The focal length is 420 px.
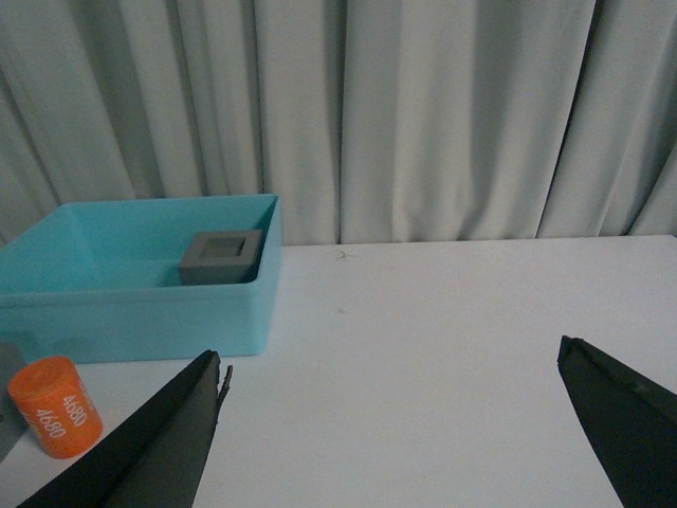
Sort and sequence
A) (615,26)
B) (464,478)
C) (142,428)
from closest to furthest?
(142,428), (464,478), (615,26)

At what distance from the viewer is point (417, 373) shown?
45.6cm

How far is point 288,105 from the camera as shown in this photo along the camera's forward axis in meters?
0.569

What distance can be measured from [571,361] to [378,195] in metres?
0.563

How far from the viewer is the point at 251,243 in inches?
20.87

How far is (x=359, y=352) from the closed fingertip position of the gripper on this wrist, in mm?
395

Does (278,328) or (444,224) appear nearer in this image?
(278,328)

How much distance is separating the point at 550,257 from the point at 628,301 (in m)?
0.128

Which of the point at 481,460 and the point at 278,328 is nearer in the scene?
the point at 481,460

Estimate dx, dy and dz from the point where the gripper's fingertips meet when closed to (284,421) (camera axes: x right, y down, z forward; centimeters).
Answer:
(-6.1, 13.5, 30.5)

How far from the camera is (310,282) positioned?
611 millimetres

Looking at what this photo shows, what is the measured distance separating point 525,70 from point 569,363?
54.9 centimetres

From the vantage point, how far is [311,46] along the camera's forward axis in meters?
0.534

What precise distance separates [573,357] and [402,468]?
1.012 feet

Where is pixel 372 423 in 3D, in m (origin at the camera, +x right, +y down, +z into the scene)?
(0.032, 0.157, 0.401)

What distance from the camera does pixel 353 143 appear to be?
59.3 centimetres

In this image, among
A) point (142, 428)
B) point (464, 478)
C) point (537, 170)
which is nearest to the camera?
point (142, 428)

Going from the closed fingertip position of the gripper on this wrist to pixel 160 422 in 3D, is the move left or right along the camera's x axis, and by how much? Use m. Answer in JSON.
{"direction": "left", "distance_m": 0.039}

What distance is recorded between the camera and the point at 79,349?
1.510 ft

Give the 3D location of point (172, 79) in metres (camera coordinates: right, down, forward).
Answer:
(-0.216, -0.233, 0.544)

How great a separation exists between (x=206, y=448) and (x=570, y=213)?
0.714m

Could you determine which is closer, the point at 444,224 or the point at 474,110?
the point at 474,110

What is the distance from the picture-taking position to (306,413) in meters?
0.413

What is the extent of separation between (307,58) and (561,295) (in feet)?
1.516

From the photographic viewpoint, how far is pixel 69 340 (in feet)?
1.476

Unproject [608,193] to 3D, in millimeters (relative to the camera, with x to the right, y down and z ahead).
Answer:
(415, -101, 643)

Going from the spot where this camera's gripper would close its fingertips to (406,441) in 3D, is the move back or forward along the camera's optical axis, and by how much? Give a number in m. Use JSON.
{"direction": "forward", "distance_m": 0.283}
